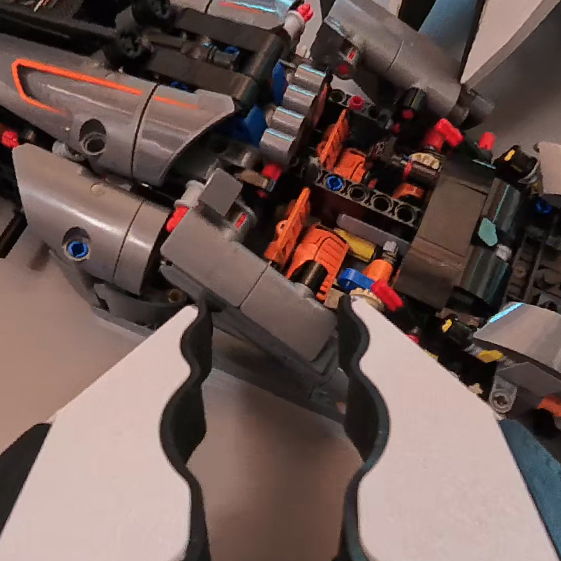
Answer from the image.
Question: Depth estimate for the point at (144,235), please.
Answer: 15.2 cm

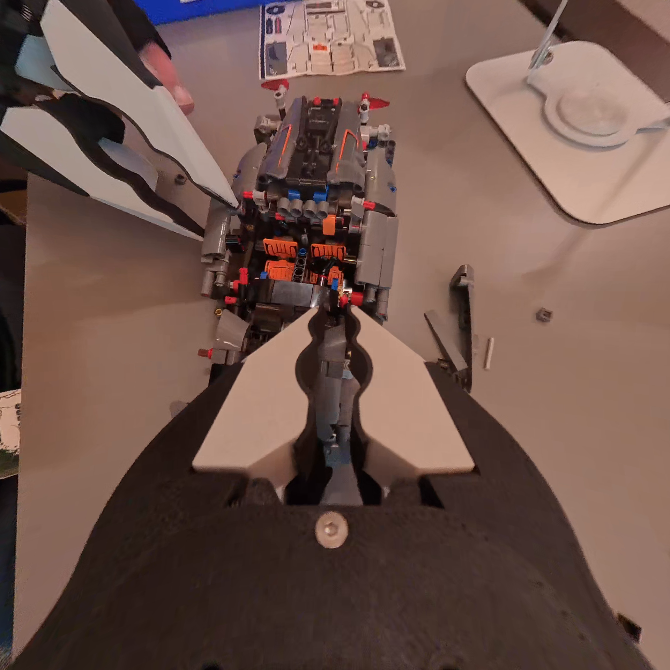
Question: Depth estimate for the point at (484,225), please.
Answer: 23.8 cm

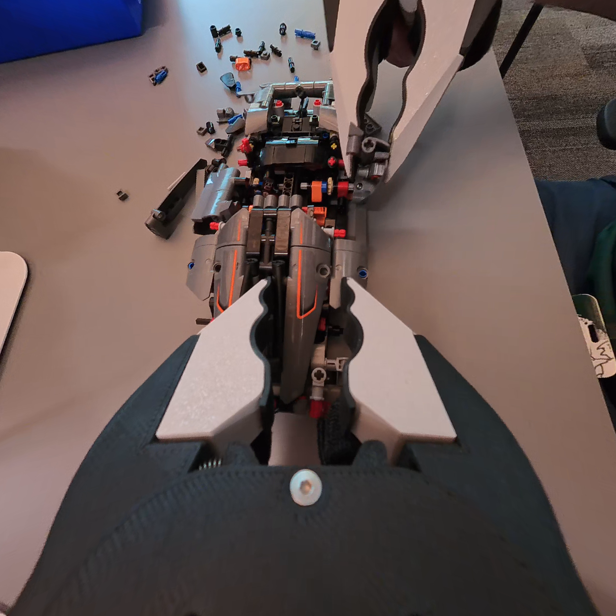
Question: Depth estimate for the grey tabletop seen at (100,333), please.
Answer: 20.7 cm

